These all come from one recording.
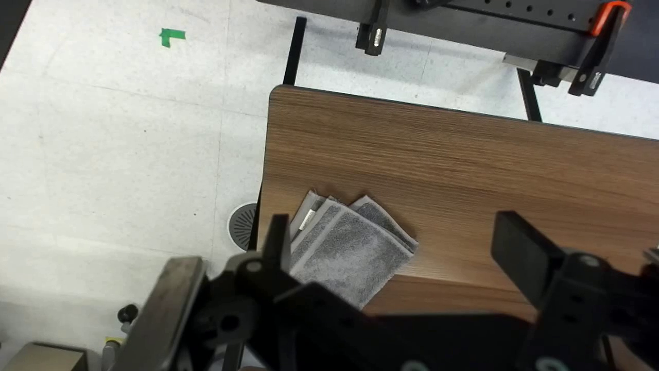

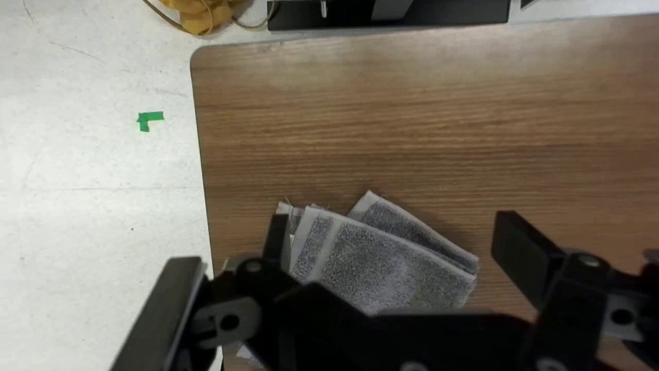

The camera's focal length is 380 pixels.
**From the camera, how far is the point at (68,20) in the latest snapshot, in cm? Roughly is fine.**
100 centimetres

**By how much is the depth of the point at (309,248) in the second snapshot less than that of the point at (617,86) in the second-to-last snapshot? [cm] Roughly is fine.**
83 centimetres

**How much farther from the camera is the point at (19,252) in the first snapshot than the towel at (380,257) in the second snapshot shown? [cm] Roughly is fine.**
113 centimetres

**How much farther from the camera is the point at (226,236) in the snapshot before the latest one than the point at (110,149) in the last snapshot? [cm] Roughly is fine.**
38 centimetres

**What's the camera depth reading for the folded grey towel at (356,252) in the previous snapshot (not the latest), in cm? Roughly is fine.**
63 centimetres

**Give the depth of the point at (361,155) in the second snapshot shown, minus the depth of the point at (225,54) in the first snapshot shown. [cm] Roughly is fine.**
-79 centimetres

